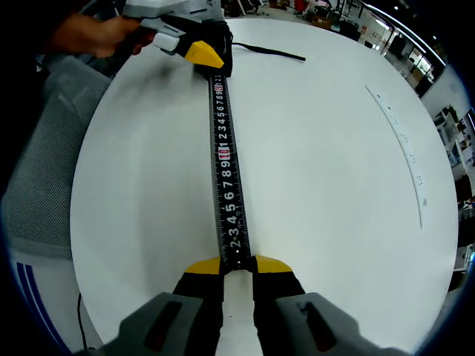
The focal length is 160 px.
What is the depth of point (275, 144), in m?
0.154
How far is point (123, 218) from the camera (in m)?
0.134
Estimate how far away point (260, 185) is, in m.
0.142
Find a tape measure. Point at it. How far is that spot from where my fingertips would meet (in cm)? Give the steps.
Where the fingertips would meet: pixel (244, 254), depth: about 12.5 cm
Tape measure: pixel (231, 224), depth: about 11.7 cm
Forward = object depth - fingertip depth = 11.7 - 12.5 = -0.8 cm
Right of the fingertips: about -1.0 cm
Down from the fingertips: about -3.0 cm
Distance = sqrt(forward^2 + right^2 + down^2) = sqrt((-0.8)^2 + (-1.0)^2 + (-3.0)^2) = 3.3 cm
